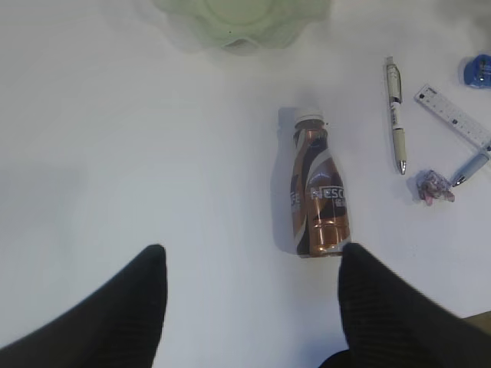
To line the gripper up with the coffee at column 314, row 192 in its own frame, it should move 66 millimeters right and 86 millimeters down.
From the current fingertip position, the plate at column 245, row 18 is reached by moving 6 millimeters left, 81 millimeters up and 413 millimeters forward.
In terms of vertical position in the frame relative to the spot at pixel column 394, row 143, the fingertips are further down.
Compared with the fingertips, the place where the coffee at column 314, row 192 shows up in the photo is higher.
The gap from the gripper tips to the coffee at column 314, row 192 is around 273 millimeters.
